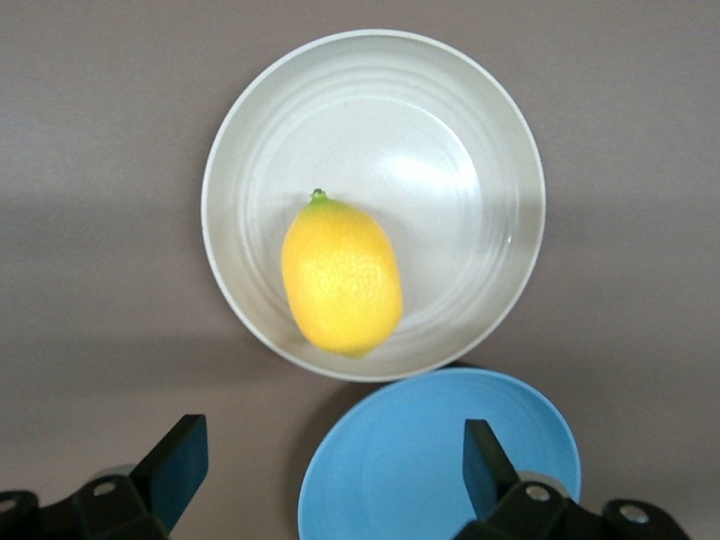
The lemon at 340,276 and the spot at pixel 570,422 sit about 0.224 m from each other.
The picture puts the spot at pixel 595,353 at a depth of 0.312 m.
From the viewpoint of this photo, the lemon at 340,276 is 0.213 m away.
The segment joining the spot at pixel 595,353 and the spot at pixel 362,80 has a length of 0.245 m.
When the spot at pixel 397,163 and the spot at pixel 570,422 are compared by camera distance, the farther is the spot at pixel 570,422.
